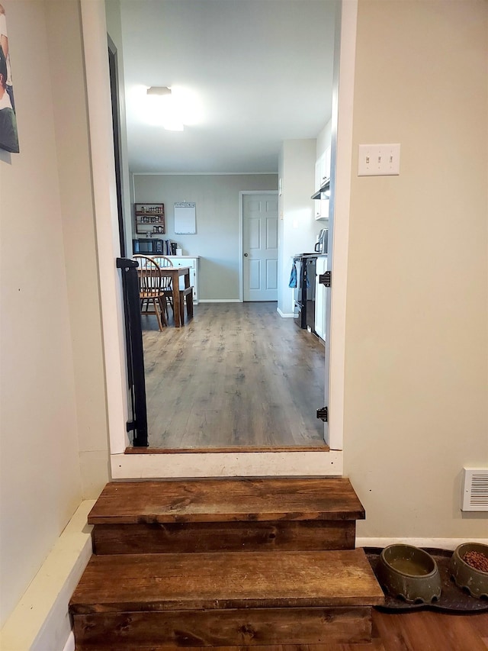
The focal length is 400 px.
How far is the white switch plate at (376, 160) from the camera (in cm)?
140.1
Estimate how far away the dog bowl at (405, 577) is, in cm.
137.9
